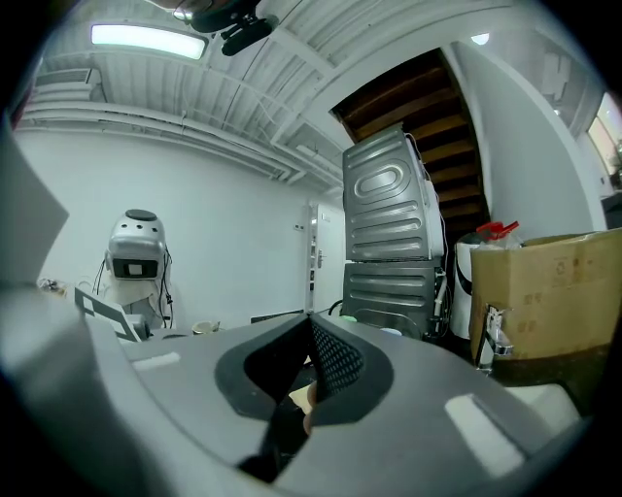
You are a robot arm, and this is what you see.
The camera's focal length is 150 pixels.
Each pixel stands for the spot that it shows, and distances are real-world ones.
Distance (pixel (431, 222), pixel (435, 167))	131.5 centimeters
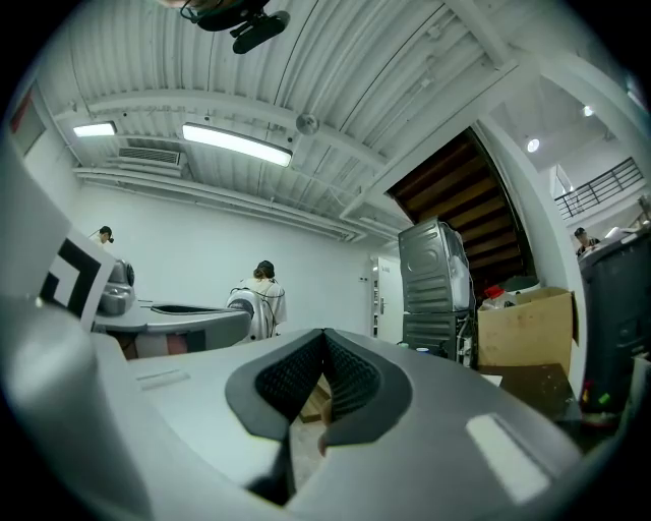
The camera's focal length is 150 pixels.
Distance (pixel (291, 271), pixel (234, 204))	134.3 centimeters
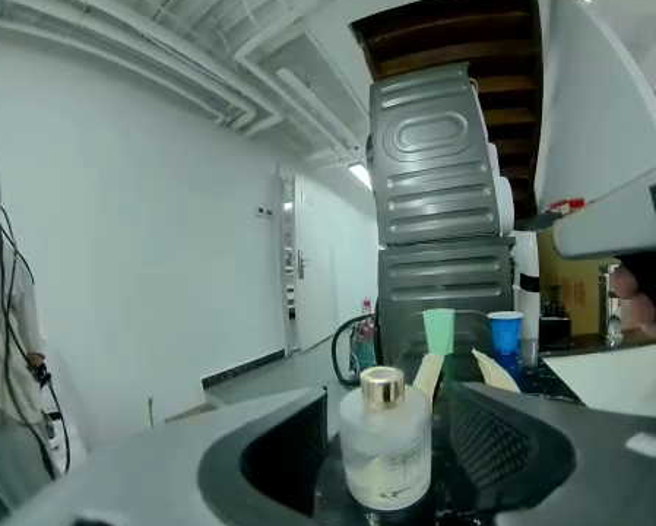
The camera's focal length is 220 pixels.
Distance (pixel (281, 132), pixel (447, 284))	245.3 centimeters
